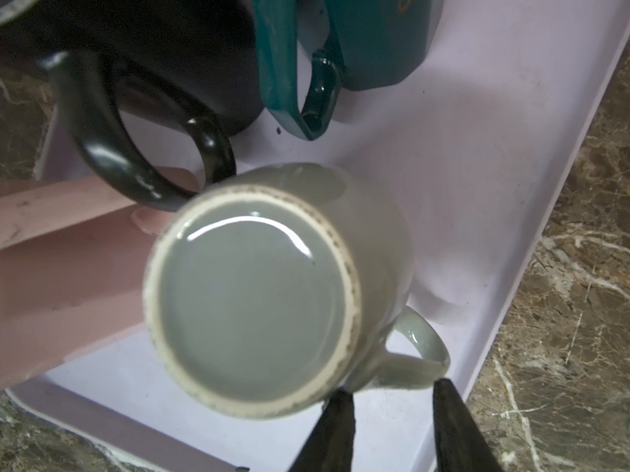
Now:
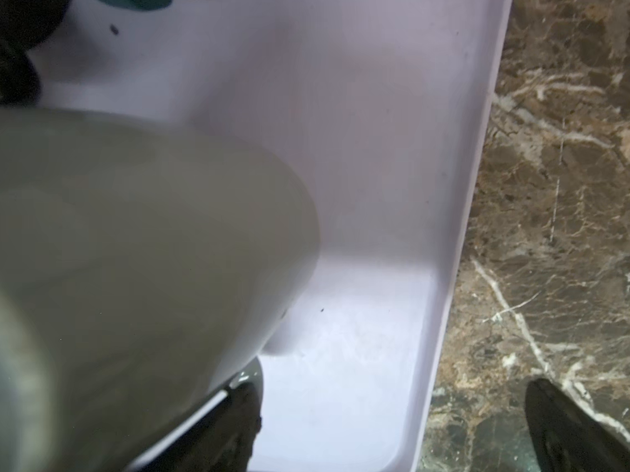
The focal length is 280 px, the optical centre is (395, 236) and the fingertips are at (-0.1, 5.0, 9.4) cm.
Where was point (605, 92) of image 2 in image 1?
out of view
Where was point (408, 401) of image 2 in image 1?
[413, 465]
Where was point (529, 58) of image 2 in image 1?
[573, 213]
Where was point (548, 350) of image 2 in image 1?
[546, 459]
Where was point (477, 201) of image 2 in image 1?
[508, 312]
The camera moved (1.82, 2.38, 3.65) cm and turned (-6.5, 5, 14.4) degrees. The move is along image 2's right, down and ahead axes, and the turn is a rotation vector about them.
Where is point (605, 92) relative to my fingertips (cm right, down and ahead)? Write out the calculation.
In image 1: out of view, so can't triangulate
Estimated depth: about 13.7 cm
Right of the camera: about 10.3 cm
Down from the camera: about -6.6 cm
Offset = (right, down, depth) - fingertips = (10.3, -6.6, 13.7) - (-0.1, 5.0, 9.4) = (10.4, -11.6, 4.3) cm
Would the fingertips close on that exact spot? no
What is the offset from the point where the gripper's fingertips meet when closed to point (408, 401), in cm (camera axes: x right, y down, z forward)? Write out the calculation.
In image 1: (413, 465)
Lens distortion: small, but non-square pixels can throw off triangulation
Estimated depth: about 15.4 cm
Right of the camera: about 0.7 cm
Down from the camera: about 8.5 cm
Offset = (right, down, depth) - fingertips = (0.7, 8.5, 15.4) - (-0.1, 5.0, 9.4) = (0.8, 3.5, 6.0) cm
Would the fingertips close on that exact spot? no
